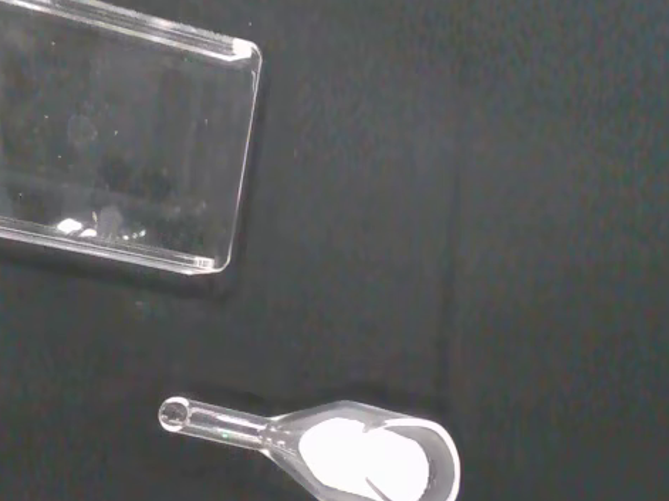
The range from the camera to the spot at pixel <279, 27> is 0.35 m.
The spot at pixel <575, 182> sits 0.38 m from the camera.
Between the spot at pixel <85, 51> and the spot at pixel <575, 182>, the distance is 0.21 m.
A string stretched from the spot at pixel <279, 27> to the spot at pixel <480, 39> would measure 0.09 m.
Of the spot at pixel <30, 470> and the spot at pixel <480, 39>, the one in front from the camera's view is the spot at pixel <30, 470>.
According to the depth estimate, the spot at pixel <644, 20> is 0.41 m from the camera.
